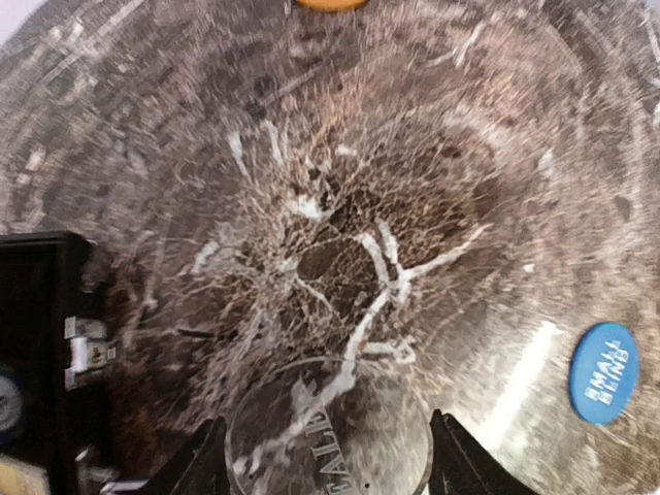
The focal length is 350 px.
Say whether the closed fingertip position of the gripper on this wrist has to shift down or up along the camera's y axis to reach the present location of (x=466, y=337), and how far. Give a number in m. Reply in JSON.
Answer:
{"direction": "up", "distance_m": 0.018}

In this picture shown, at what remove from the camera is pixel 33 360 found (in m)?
0.098

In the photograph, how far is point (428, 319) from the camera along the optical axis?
13.4 cm

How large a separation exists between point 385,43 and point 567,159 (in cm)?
11.3

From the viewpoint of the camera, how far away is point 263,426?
0.413 ft

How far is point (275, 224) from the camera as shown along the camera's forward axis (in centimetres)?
14.3

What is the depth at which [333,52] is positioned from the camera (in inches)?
6.42

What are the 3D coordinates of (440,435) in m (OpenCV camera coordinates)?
(0.033, 0.052, 0.085)

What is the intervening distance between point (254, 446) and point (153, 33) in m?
0.228

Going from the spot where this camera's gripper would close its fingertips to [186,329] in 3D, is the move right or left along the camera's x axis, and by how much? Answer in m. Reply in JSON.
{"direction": "left", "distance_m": 0.057}

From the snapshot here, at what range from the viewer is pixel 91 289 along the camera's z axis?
124mm

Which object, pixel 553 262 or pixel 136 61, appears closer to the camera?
pixel 553 262

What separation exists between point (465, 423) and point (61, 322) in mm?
160

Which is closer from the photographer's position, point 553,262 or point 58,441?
point 58,441

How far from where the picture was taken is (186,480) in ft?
0.206

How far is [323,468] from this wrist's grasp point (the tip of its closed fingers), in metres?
0.044

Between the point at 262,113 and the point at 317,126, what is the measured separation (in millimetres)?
27

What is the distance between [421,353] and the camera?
0.429 feet

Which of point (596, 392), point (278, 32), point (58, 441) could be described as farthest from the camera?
point (278, 32)

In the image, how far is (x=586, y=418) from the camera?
118 millimetres

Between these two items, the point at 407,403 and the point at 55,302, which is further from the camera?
the point at 407,403

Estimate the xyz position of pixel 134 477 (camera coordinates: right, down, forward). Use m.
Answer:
(-0.083, 0.102, 0.120)

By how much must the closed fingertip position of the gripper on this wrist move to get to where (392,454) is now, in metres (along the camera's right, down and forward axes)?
(0.026, 0.027, 0.030)

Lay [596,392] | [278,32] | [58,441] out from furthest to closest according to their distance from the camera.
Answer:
1. [278,32]
2. [596,392]
3. [58,441]

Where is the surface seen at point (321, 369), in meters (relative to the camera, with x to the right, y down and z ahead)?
(0.000, 0.046, 0.130)

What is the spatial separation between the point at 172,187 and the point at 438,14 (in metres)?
0.176

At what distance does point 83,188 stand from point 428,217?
16.7cm
